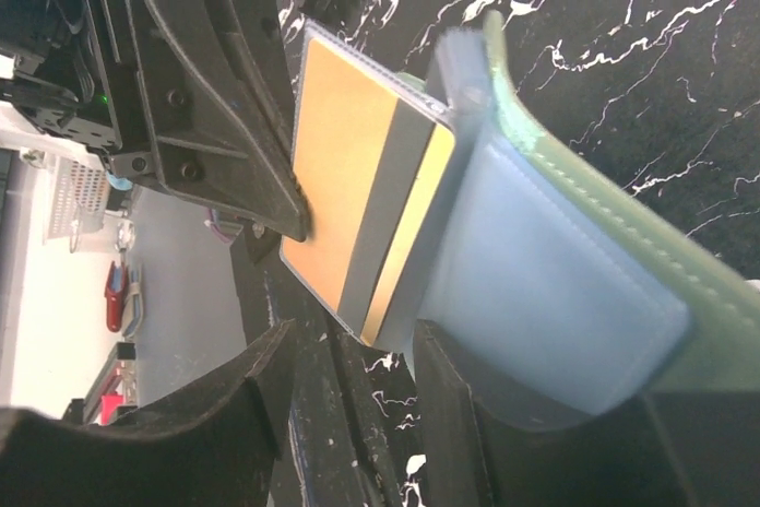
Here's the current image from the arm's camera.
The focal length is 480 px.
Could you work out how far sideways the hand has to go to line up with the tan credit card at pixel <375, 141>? Right 0.5 in
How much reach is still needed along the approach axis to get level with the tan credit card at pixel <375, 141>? 0.8 in
